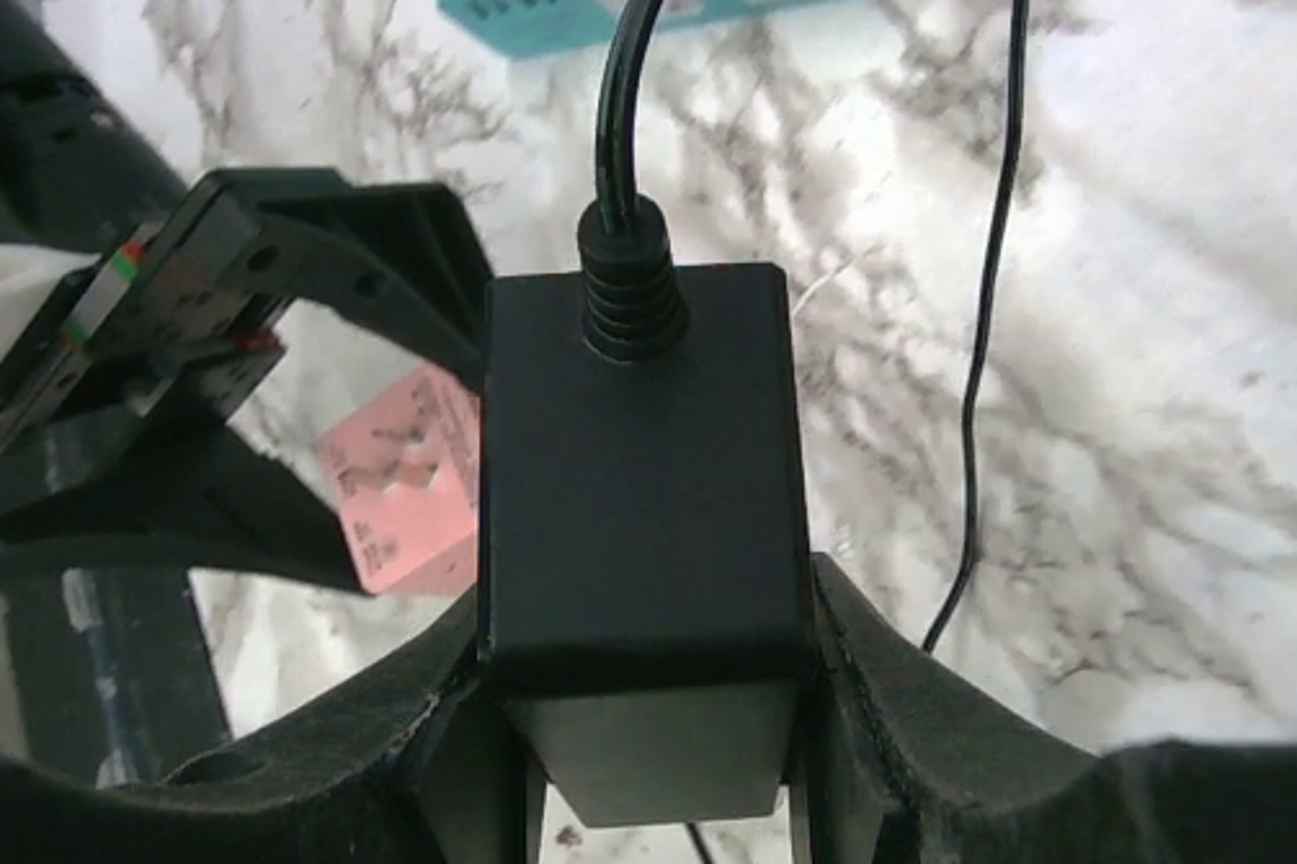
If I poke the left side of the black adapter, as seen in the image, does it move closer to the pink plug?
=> no
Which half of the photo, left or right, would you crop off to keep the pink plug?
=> right
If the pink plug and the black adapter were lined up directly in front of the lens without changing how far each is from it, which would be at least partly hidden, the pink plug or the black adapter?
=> the pink plug
